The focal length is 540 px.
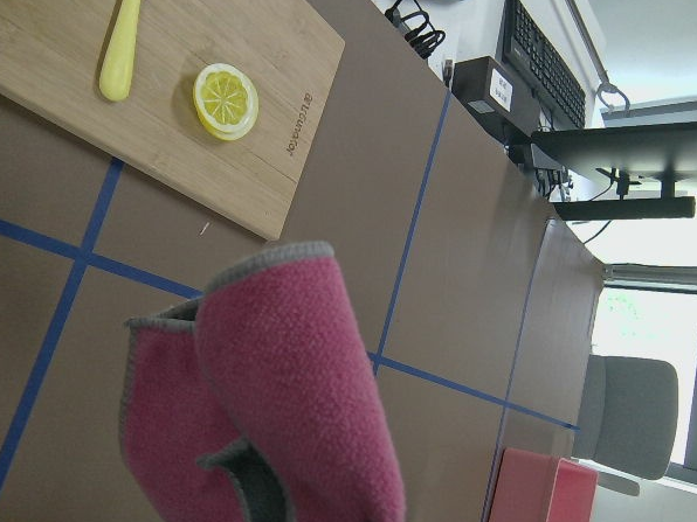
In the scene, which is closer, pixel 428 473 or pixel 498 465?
pixel 428 473

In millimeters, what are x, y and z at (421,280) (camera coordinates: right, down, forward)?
(102, 28, 759)

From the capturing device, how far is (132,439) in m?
0.231

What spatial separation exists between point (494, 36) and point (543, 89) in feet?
0.653

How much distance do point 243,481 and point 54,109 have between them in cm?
32.0

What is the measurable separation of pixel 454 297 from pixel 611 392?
153.6 centimetres

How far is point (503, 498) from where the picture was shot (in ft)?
3.120

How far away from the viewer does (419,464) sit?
2.564 ft

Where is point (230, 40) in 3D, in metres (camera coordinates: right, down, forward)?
(-0.105, -0.197, 0.488)

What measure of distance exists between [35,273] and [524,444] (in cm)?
93.7

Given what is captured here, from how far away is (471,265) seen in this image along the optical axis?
86.3cm

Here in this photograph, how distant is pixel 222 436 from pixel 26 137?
11.91 inches

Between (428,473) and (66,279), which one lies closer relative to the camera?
(66,279)

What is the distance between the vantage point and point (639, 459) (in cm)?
193.2

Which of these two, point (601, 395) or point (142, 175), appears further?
point (601, 395)

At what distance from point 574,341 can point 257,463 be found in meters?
1.180

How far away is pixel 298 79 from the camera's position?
0.552m

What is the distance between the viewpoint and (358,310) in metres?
0.662

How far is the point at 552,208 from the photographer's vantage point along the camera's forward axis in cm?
109.1

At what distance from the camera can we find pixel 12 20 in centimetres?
36.1

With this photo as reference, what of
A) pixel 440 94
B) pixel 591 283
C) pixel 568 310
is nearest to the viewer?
pixel 440 94

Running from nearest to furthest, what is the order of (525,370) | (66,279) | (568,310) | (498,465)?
(66,279) → (498,465) → (525,370) → (568,310)

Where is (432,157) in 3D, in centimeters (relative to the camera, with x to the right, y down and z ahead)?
(11.7, -14.6, 76.4)
